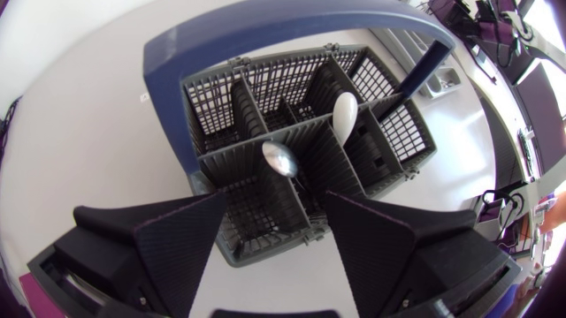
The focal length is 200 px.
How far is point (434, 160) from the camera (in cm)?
29.8
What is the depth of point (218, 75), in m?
0.16
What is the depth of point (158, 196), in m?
0.22
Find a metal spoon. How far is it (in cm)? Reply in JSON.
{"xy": [282, 159], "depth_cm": 13.9}
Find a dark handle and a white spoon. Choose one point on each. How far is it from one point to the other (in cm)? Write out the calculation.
Dark handle: pixel (421, 68), depth ≈ 14.2 cm
White spoon: pixel (344, 112), depth ≈ 15.2 cm
Difference across the image ≈ 9.5 cm
Depth difference = 15.2 - 14.2 = 1.0 cm
Distance = √(difference across the image² + depth difference²) = √(9.5² + 1.0²) = 9.6 cm
